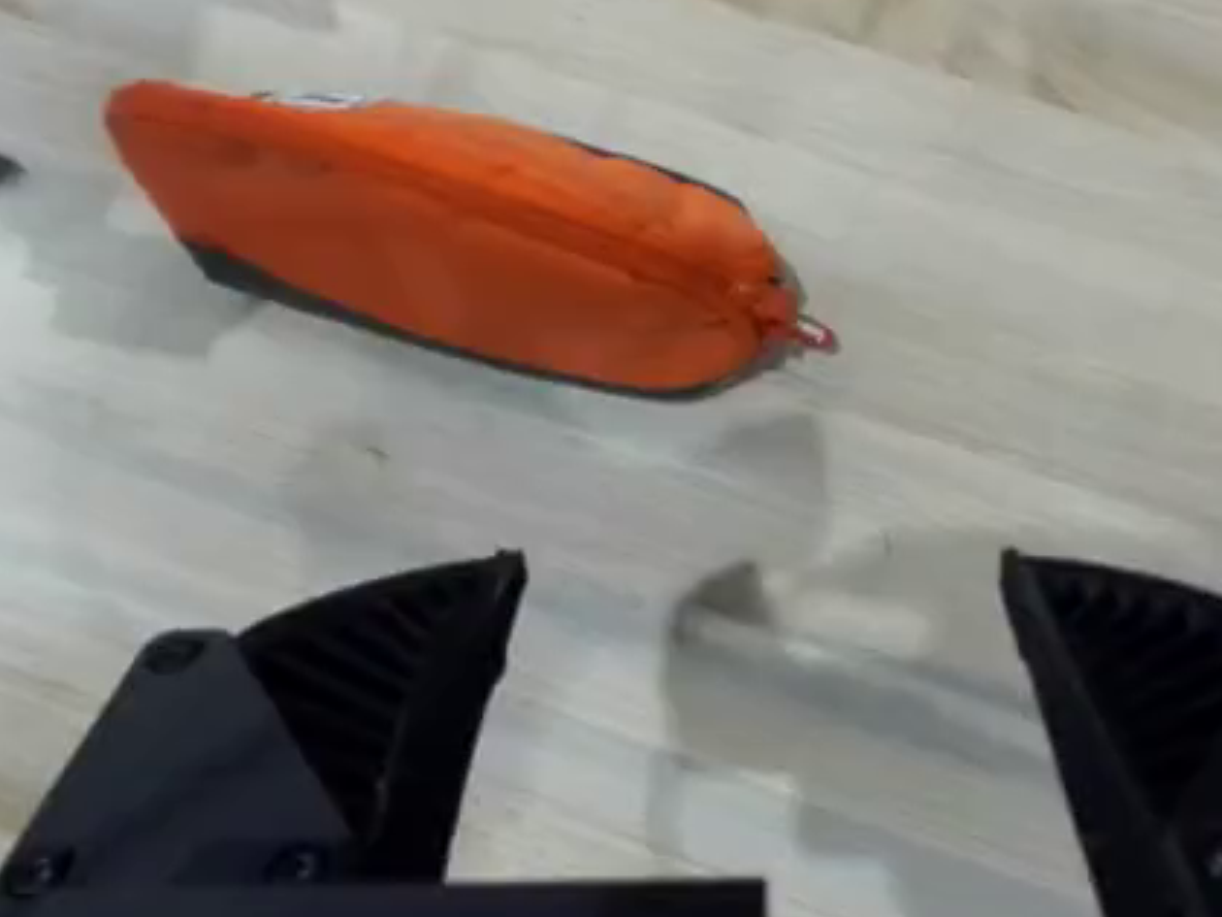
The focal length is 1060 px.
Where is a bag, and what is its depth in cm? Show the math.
Pixel: (432, 222)
Edges: (112, 132), (831, 337)
Size in the image = √((831 − 112)² + (337 − 132)²) = 748 px
True size ≈ 25.7 cm
Distance from the camera = focal length × true size / size in the image = 1060 × 25.7 / 748 = 36.4 cm
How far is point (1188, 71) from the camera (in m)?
0.407
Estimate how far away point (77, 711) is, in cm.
42.0
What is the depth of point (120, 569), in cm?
42.2
